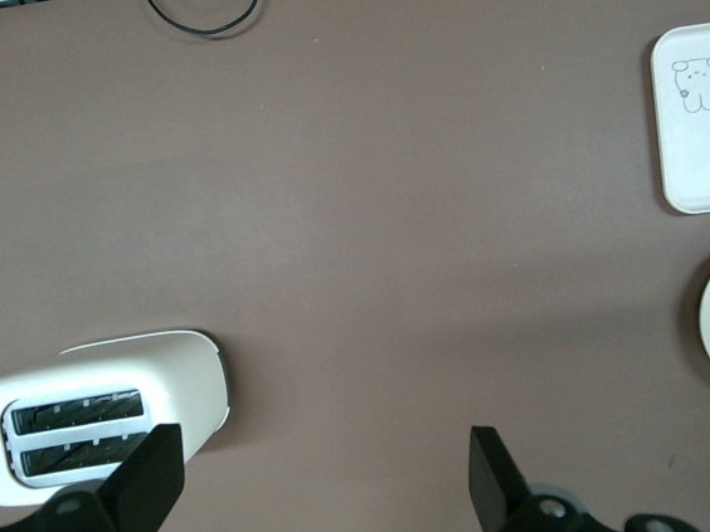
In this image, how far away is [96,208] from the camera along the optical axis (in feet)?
2.012

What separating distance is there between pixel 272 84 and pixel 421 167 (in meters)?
0.209

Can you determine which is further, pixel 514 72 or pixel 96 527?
pixel 514 72

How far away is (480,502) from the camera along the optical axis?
136 mm

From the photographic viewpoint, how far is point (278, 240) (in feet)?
1.993

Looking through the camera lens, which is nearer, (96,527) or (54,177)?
(96,527)

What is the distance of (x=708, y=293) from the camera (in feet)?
1.913

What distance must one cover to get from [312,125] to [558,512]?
1.822 ft

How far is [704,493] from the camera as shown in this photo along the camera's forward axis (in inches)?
23.69

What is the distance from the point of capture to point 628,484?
60.4cm

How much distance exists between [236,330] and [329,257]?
149mm

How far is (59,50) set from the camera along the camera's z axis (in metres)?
0.607

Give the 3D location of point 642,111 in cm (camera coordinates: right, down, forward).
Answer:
(34.8, -18.7, 58.7)

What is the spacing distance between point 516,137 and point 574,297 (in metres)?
0.209

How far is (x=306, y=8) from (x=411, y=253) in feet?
1.070

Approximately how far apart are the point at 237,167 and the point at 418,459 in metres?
0.431

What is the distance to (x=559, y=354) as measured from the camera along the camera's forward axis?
601 millimetres

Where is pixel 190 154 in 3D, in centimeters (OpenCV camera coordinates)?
(-20.4, -13.9, 60.7)

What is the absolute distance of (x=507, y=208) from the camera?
1.957 ft

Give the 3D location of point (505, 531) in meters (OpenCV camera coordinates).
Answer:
(0.030, 0.053, 0.096)
